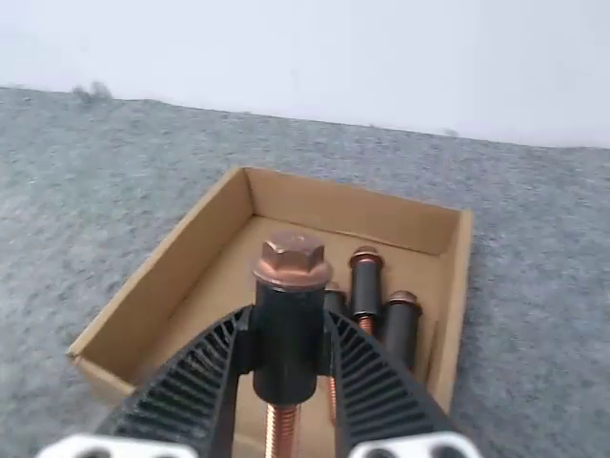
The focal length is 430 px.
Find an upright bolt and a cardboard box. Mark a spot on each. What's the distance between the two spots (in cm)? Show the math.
Upright bolt: at (291, 262), depth ≈ 10.8 cm
Cardboard box: at (163, 297), depth ≈ 24.7 cm
Gap in the image plane ≈ 8.3 cm
Depth gap = 24.7 − 10.8 = 13.9 cm
Total distance = √(gap in the image plane² + depth gap²) = √(8.3² + 13.9²) = 16.2 cm
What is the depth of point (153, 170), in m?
0.371
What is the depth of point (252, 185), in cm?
30.1
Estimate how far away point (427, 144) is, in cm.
36.4
